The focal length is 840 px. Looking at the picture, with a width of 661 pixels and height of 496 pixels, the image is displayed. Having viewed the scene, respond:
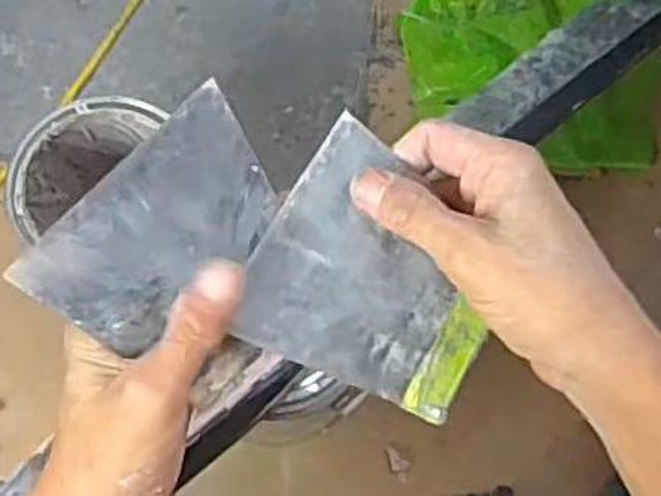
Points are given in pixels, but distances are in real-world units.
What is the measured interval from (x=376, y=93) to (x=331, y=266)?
0.61 meters

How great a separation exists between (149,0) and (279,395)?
1.871 ft

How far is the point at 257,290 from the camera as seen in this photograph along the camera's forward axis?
0.34 m

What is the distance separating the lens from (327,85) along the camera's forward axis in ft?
3.11

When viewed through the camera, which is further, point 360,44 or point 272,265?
point 360,44

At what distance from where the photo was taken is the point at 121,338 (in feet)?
1.05

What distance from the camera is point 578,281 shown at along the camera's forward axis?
313 mm

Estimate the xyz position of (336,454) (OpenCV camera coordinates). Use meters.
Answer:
(0.006, 0.202, 0.828)

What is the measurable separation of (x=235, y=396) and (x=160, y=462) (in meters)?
0.27

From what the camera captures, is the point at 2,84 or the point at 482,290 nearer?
the point at 482,290

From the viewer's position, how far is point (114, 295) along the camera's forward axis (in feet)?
1.04

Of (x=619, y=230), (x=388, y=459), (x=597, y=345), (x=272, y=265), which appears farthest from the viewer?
(x=619, y=230)

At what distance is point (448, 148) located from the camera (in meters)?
0.35

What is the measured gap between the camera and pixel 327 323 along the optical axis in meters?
0.35

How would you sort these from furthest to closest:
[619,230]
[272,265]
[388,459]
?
[619,230], [388,459], [272,265]

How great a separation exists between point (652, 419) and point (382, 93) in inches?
26.54

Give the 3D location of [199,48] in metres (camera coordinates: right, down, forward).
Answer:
(-0.151, -0.229, 0.967)

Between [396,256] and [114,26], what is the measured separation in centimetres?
73.3

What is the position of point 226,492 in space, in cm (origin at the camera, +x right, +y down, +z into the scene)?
(-10.1, 23.6, 81.4)

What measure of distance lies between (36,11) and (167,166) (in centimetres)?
76.4

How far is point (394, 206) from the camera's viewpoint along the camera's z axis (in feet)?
1.13

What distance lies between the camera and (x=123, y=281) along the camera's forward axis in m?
0.32

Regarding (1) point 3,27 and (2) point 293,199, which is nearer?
(2) point 293,199
